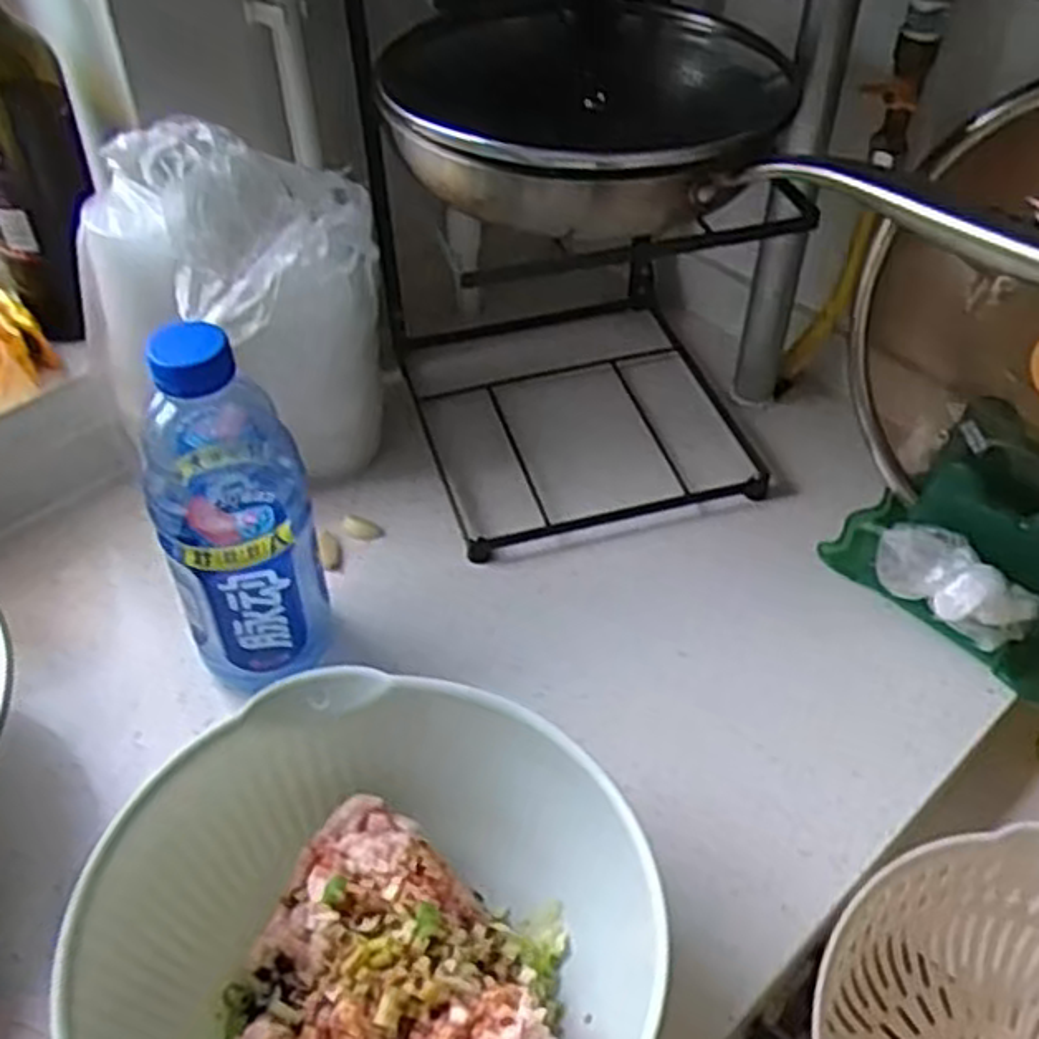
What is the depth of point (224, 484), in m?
0.56
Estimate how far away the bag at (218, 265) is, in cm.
70.3
